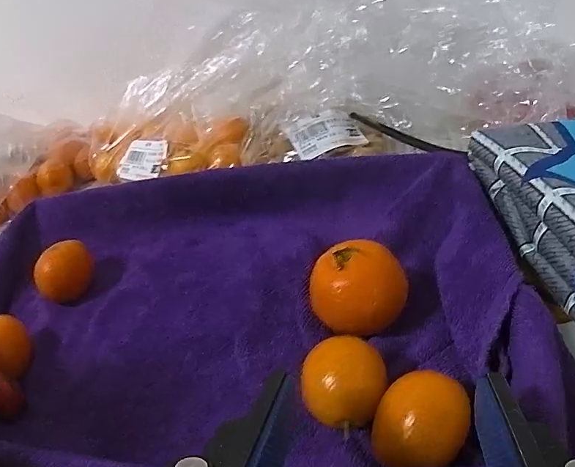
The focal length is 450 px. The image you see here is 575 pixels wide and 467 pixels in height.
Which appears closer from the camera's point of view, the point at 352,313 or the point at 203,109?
the point at 352,313

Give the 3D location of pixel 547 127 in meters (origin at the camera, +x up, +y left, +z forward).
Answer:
(0.068, -0.155, 0.237)

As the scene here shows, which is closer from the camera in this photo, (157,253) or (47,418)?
(47,418)

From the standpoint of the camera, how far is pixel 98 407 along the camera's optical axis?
0.623 ft

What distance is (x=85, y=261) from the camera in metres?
0.262

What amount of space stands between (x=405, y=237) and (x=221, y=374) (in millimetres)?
117

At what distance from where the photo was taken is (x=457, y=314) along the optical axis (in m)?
0.171

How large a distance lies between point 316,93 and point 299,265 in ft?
0.547

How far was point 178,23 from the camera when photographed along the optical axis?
410mm

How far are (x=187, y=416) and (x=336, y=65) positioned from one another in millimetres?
290

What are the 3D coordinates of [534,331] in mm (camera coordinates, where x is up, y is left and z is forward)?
(-34, -86, 139)

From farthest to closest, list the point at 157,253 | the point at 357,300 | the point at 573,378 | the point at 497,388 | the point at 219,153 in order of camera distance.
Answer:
the point at 219,153 → the point at 157,253 → the point at 357,300 → the point at 573,378 → the point at 497,388

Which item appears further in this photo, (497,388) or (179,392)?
(179,392)

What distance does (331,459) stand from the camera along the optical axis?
0.146m

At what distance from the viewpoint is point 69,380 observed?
0.206m

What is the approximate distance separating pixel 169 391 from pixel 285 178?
149 mm

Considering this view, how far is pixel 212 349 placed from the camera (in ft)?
0.681

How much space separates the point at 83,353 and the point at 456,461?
0.630 ft

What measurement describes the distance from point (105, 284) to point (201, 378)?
11.4cm

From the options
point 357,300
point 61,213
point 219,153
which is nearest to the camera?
point 357,300

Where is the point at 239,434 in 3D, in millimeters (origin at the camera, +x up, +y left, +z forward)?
(-41, 11, 87)

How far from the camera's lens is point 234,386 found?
0.187 metres

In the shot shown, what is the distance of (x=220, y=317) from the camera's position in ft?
0.733
